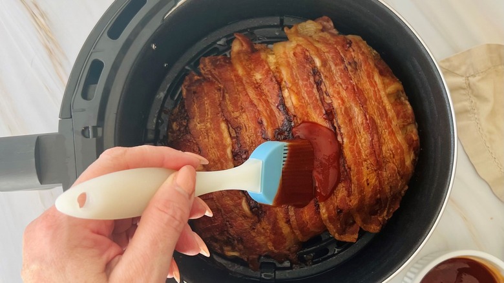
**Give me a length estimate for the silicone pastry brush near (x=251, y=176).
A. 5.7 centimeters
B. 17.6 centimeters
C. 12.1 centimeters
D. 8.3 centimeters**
B. 17.6 centimeters

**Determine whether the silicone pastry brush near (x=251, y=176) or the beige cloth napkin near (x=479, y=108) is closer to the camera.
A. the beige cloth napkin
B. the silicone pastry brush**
B. the silicone pastry brush

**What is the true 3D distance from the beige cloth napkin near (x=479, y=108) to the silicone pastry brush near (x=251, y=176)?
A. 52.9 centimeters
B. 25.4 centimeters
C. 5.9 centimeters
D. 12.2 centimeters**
B. 25.4 centimeters

